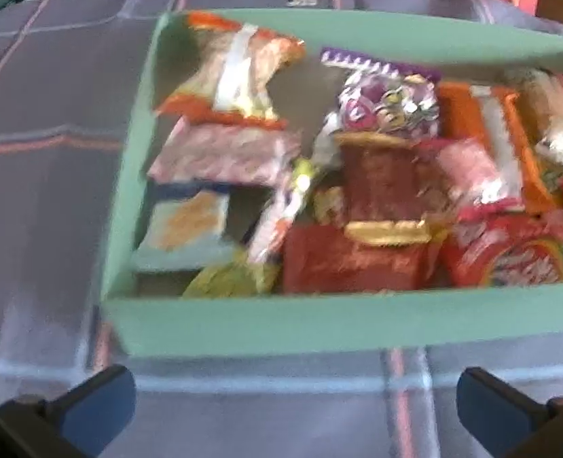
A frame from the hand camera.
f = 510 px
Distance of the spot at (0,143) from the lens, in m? approximately 0.335 metres
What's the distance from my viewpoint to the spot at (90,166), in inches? approximately 12.6 inches
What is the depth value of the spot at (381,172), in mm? approximately 282 millimetres
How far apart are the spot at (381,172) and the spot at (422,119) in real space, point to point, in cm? approximately 6.7 centimetres
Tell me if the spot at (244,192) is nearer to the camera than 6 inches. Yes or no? no
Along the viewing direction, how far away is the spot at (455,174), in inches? approximately 11.0 inches
